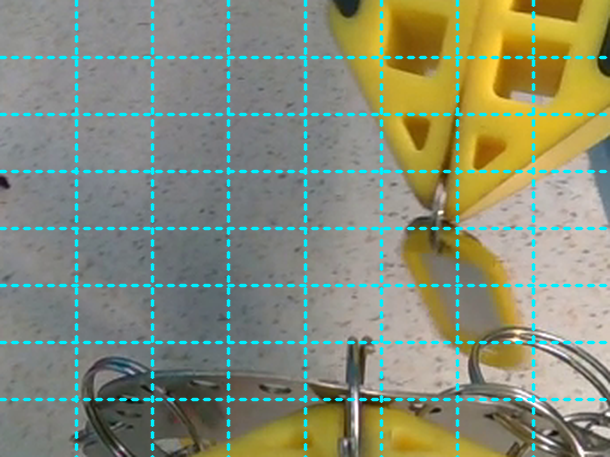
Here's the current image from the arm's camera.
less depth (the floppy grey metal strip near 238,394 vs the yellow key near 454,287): floppy grey metal strip
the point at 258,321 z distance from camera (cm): 30.9
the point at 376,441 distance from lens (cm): 8.1
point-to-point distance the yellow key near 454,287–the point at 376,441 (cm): 5.5
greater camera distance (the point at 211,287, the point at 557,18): point at 211,287
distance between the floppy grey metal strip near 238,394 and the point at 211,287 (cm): 22.0
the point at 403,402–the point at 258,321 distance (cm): 21.8
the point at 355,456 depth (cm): 7.6
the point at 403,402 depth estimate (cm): 9.5
